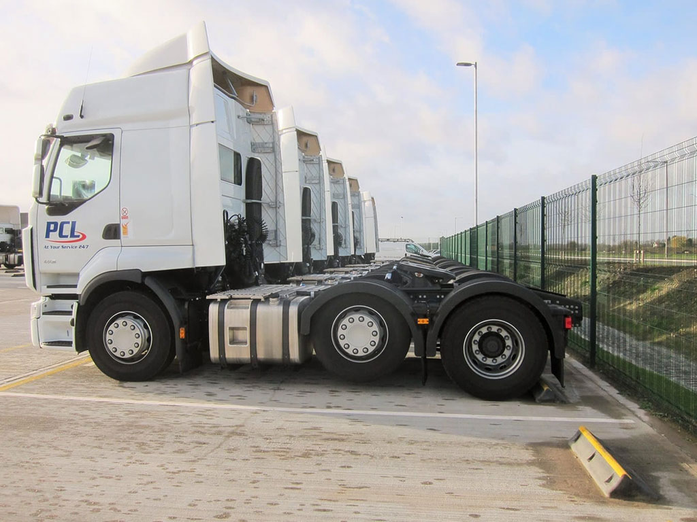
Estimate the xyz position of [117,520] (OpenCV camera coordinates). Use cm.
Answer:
(-137, 154, 356)

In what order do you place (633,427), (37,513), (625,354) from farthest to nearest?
1. (625,354)
2. (633,427)
3. (37,513)

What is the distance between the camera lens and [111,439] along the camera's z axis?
5020 millimetres

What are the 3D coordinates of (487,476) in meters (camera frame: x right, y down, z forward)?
(0.98, 1.52, 4.23)

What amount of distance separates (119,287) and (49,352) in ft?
9.83

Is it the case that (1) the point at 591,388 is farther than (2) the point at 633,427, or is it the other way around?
(1) the point at 591,388

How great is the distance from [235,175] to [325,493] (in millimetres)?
5291

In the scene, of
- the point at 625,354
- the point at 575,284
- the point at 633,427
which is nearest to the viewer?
the point at 633,427

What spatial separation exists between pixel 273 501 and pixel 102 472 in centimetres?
137

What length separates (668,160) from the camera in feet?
17.7

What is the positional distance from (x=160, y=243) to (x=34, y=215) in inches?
66.1

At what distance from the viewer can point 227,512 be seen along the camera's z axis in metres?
3.65

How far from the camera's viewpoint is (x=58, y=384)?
7.10 m

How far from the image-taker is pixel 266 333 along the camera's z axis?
268 inches

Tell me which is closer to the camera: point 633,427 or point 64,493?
point 64,493

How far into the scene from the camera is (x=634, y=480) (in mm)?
3848

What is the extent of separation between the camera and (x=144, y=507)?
3.72 metres

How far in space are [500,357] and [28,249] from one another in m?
5.69

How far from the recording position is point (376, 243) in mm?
31094

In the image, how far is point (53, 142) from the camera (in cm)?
725

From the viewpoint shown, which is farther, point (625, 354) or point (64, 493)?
point (625, 354)

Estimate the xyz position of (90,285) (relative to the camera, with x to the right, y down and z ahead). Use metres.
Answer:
(-2.99, 0.29, 6.98)

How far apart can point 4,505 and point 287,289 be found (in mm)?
4611
